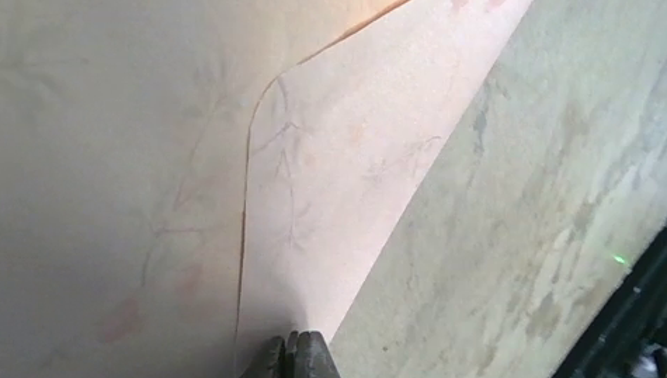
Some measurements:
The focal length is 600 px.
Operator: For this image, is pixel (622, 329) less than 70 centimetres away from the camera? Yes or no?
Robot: Yes.
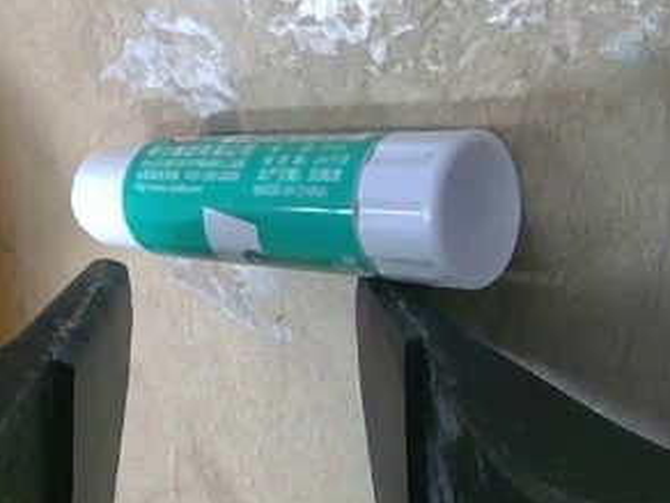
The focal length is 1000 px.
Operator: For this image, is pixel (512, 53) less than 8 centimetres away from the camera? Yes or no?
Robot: No.
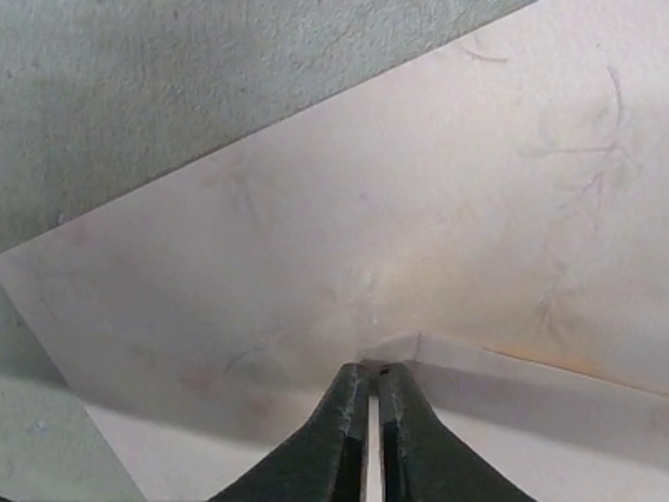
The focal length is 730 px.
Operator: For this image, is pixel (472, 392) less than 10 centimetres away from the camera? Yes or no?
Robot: No.
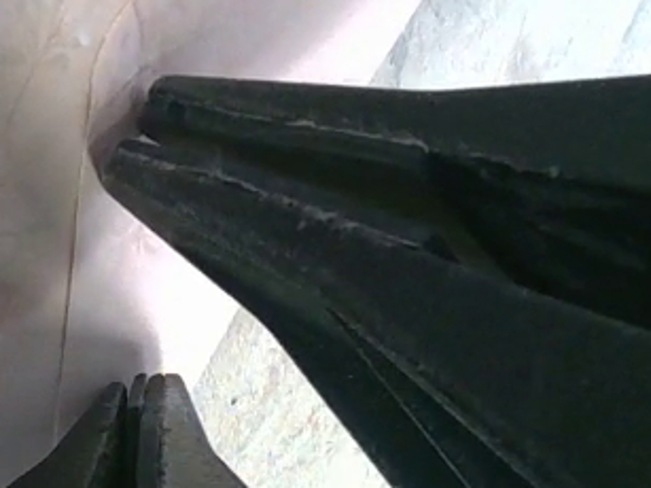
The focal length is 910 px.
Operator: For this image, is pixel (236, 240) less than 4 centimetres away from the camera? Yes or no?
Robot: No.
